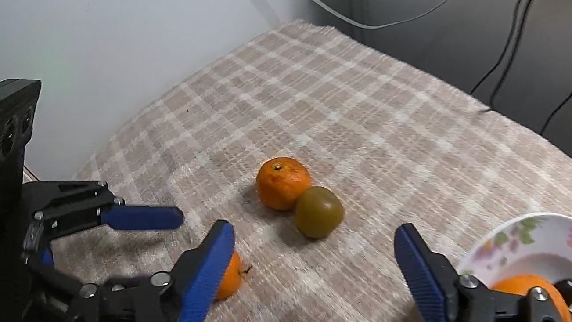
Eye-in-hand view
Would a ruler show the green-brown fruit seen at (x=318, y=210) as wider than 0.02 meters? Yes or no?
yes
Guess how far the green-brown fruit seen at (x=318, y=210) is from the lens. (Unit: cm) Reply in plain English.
From the viewpoint of this photo, the green-brown fruit seen at (x=318, y=210) is 16.7 centimeters away.
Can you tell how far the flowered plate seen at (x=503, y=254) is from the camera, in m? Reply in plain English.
Looking through the camera, the flowered plate seen at (x=503, y=254) is about 0.127 meters away.
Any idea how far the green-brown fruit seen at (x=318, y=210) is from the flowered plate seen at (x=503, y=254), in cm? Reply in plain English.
The actual distance between the green-brown fruit seen at (x=318, y=210) and the flowered plate seen at (x=503, y=254) is close to 12.3 centimeters.
